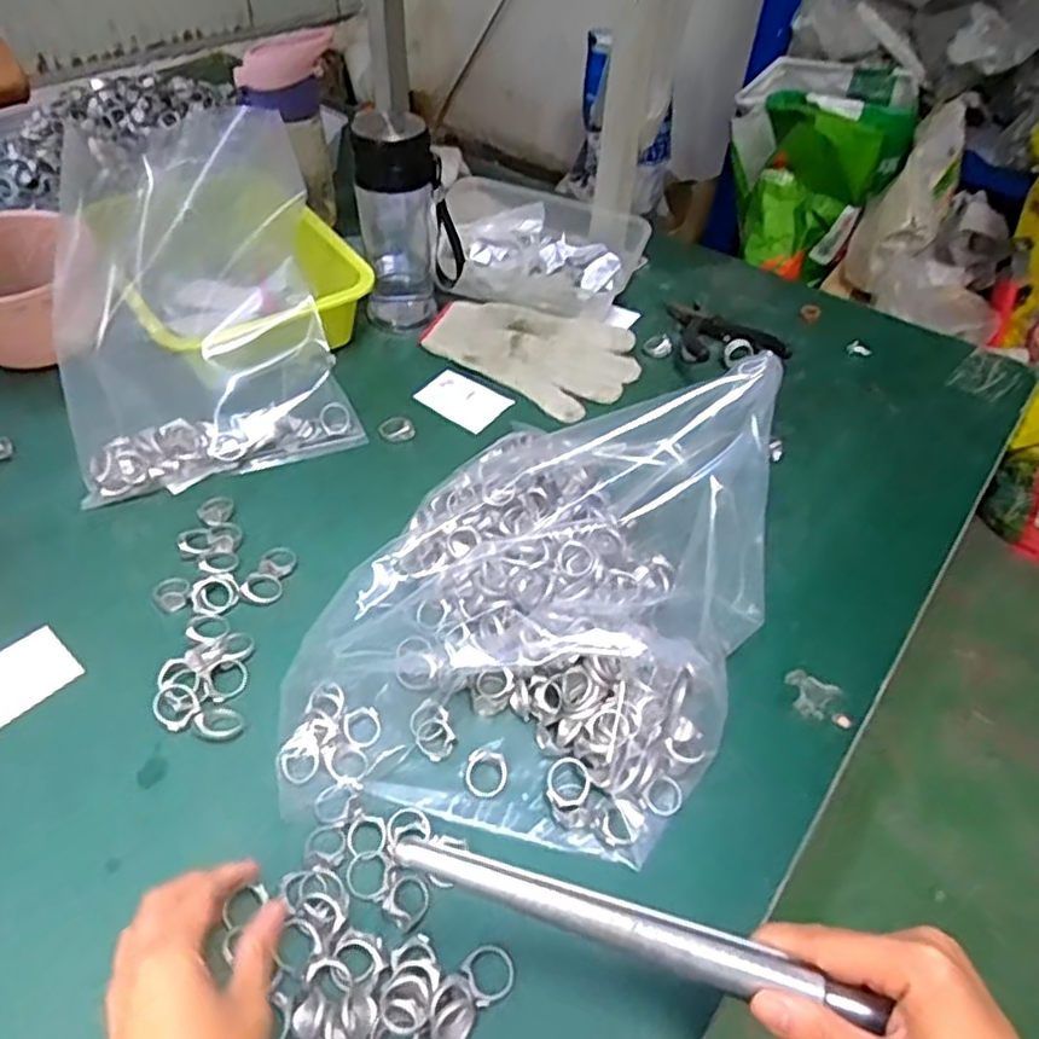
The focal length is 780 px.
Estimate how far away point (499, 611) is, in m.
0.410
